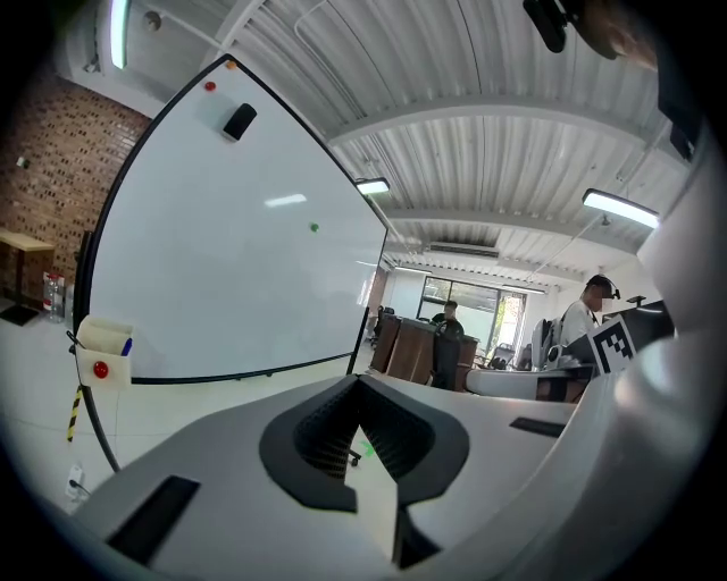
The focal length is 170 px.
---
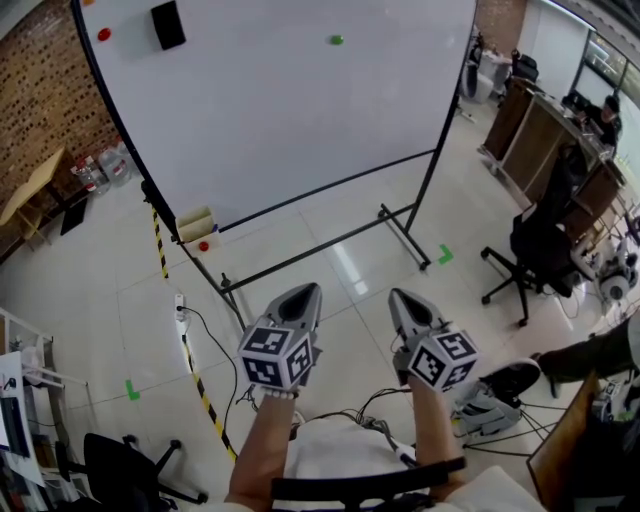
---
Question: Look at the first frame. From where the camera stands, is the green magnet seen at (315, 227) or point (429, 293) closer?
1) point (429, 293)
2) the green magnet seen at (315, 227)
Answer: 2

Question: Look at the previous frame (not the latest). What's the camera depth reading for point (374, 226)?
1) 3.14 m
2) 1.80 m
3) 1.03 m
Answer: 3

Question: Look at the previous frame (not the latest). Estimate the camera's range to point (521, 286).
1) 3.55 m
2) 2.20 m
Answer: 1

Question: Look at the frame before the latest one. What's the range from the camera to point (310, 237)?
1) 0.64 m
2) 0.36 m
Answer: 1

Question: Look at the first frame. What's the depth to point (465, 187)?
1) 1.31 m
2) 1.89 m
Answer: 2

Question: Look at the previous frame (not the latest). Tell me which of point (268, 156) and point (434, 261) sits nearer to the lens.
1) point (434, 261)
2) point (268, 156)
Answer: 2

